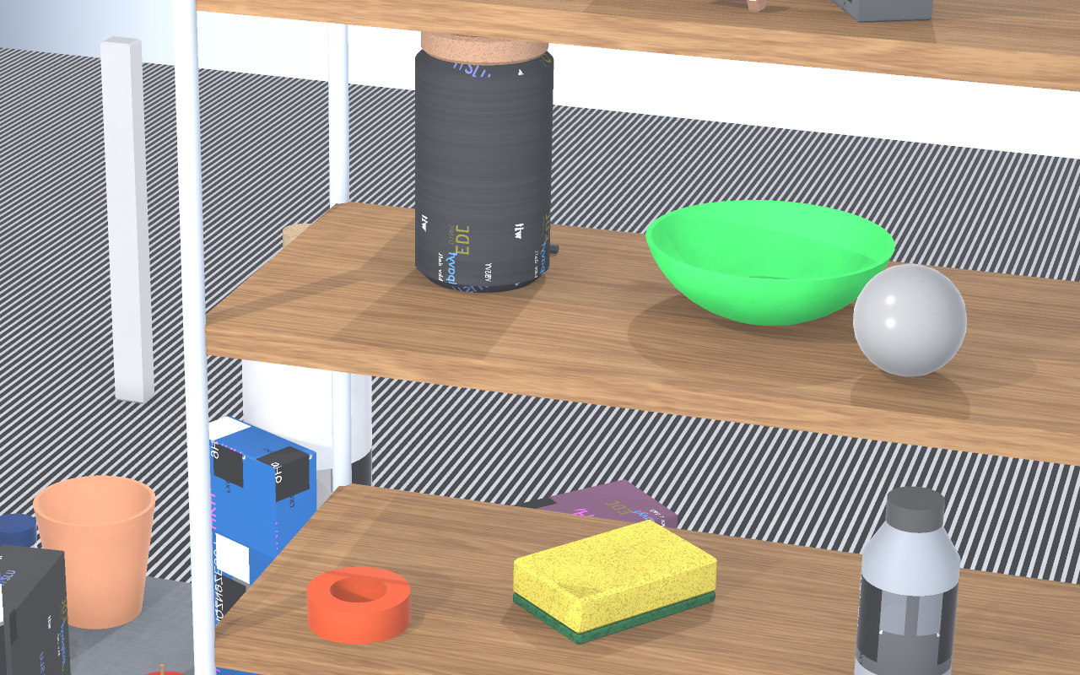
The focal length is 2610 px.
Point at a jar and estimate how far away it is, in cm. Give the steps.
Location: (483, 161)
Edge pixels: (415, 162), (551, 162)
Apparent span = 551 - 415 = 136 px
Actual span ~ 7.3 cm
Depth = focal length * actual span / apparent span = 2610 * 7.3 / 136 = 140.1 cm
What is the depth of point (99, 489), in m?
1.910
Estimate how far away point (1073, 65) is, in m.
1.193
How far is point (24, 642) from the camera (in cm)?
151.9
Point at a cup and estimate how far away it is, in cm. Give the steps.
Location: (99, 545)
Edge pixels: (94, 476), (94, 629)
Apparent span = 629 - 476 = 153 px
Actual span ~ 11.4 cm
Depth = focal length * actual span / apparent span = 2610 * 11.4 / 153 = 194.5 cm
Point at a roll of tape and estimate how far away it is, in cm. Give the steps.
Location: (359, 605)
Edge pixels: (307, 605), (410, 605)
Apparent span = 410 - 307 = 103 px
Actual span ~ 5.7 cm
Depth = focal length * actual span / apparent span = 2610 * 5.7 / 103 = 144.4 cm
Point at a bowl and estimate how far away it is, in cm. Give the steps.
Location: (769, 254)
Edge pixels: (656, 262), (888, 262)
Apparent span = 888 - 656 = 232 px
Actual span ~ 12.1 cm
Depth = focal length * actual span / apparent span = 2610 * 12.1 / 232 = 136.1 cm
